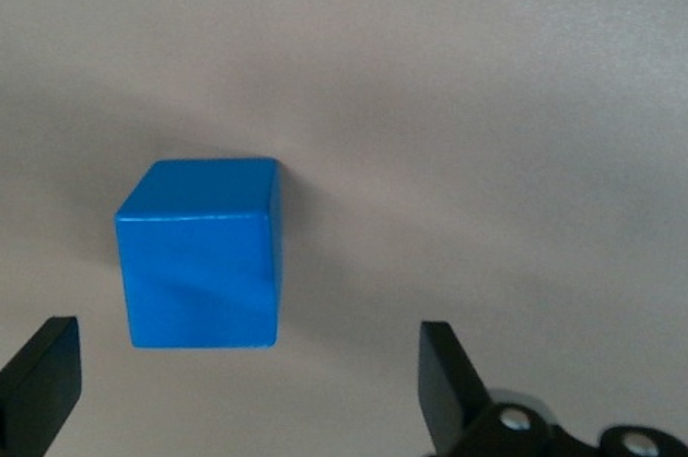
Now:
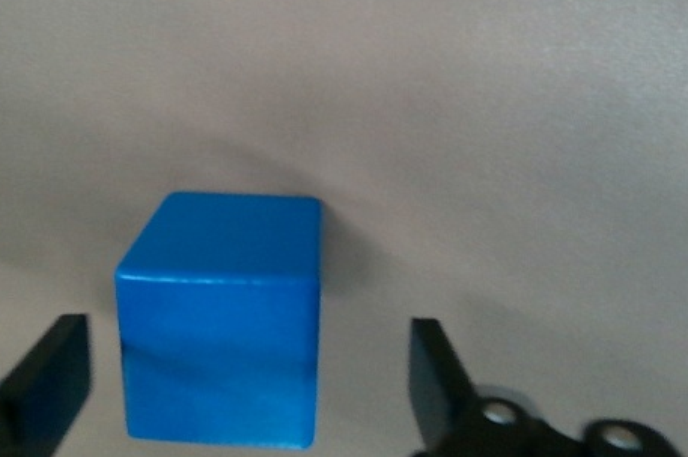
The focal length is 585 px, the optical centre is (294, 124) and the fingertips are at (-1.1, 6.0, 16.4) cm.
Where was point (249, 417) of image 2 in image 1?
[223, 323]
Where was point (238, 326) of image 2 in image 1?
[211, 253]
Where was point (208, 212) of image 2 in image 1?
[186, 173]
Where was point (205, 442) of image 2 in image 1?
[193, 346]
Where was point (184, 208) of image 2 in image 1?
[167, 171]
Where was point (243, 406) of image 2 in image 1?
[218, 314]
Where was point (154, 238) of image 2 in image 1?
[144, 192]
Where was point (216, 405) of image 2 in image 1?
[198, 315]
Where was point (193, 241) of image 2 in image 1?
[174, 193]
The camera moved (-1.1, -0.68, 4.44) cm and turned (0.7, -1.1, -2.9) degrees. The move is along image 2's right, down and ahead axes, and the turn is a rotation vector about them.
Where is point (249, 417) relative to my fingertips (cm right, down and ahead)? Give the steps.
Same point in image 1: (223, 323)
Lens distortion: small
Corrected for the turn = (223, 323) rotated by (-0.7, 1.1, 2.9) degrees = (224, 327)
Parallax in y = 327 - 417 = -90 px
Pixels from centre = 327 - 124 = 203 px
Depth = (focal length · move down - pixels from centre · move ahead) / parallax = (585 · (-0.68) - 203 · 4.44) / (-90) = (-397.8 - 901.32) / (-90) = -1299.12 / (-90) = 14.4 cm
Right of the camera = (x - centre x) · depth / focal length = (249 - 294) · 14.4 / 585 = -1.1 cm
Down from the camera = (y - centre y) · depth / focal length = (417 - 124) · 14.4 / 585 = 7.2 cm
Offset = (right, down, depth) - fingertips = (-1.1, 7.2, 14.4) - (-1.1, 6.0, 16.4) = (0.0, 1.2, -2.0) cm
Would closing now pinch that exact spot? maybe
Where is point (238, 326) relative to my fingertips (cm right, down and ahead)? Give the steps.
Same point in image 1: (211, 253)
Lens distortion: small
Corrected for the turn = (211, 253) rotated by (-0.7, 1.1, 2.9) degrees = (216, 256)
Parallax in y = 256 - 326 = -70 px
Pixels from centre = 256 - 124 = 132 px
Depth = (focal length · move down - pixels from centre · move ahead) / parallax = (585 · (-0.68) - 132 · 4.44) / (-70) = (-397.8 - 586.08) / (-70) = -983.88 / (-70) = 14.1 cm
Right of the camera = (x - centre x) · depth / focal length = (238 - 294) · 14.1 / 585 = -1.3 cm
Down from the camera = (y - centre y) · depth / focal length = (326 - 124) · 14.1 / 585 = 4.9 cm
Offset = (right, down, depth) - fingertips = (-1.3, 4.9, 14.1) - (-1.1, 6.0, 16.4) = (-0.2, -1.1, -2.3) cm
Would closing now pinch that exact spot? maybe
